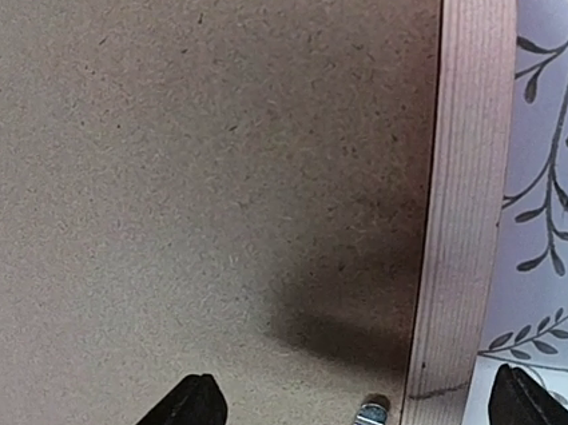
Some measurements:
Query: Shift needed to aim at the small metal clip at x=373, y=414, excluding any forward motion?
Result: Right by 0.6 cm, then down by 2.7 cm
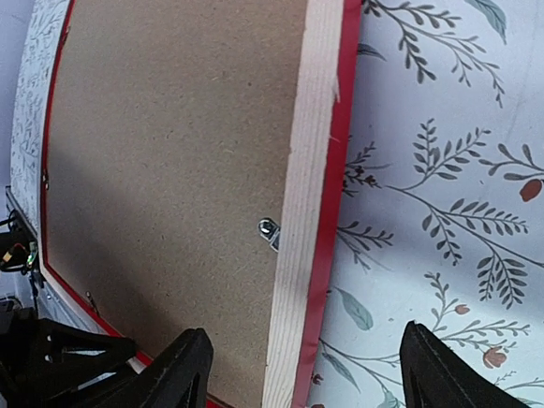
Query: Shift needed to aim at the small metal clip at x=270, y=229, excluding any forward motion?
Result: Left by 1.5 cm, then up by 0.1 cm
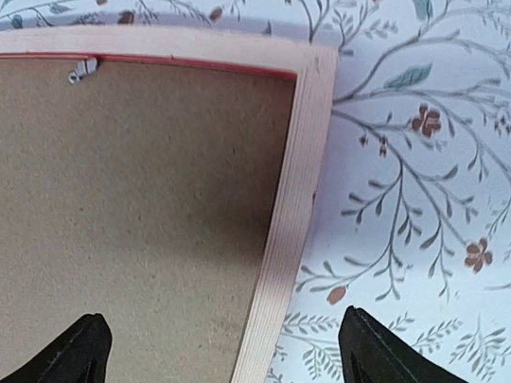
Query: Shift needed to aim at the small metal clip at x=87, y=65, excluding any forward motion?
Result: Left by 7.2 cm, then up by 6.9 cm
